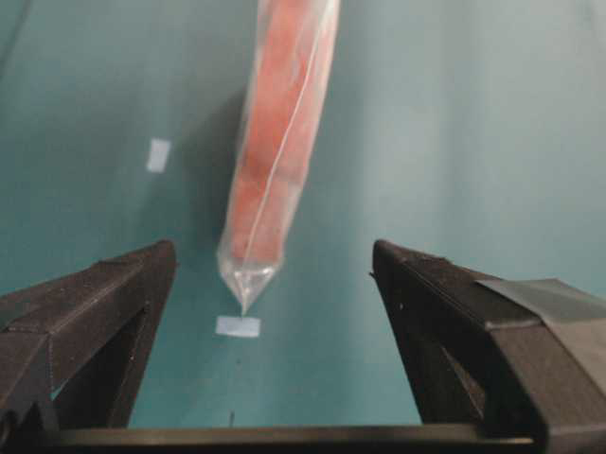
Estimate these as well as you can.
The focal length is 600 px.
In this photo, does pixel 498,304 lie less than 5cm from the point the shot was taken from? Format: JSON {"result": false}
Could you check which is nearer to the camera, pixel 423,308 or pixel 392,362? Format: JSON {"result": "pixel 423,308"}
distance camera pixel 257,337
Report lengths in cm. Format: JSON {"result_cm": 25.4}
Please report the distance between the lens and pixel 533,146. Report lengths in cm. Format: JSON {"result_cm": 31.5}
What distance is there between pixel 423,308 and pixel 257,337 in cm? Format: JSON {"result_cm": 14.6}
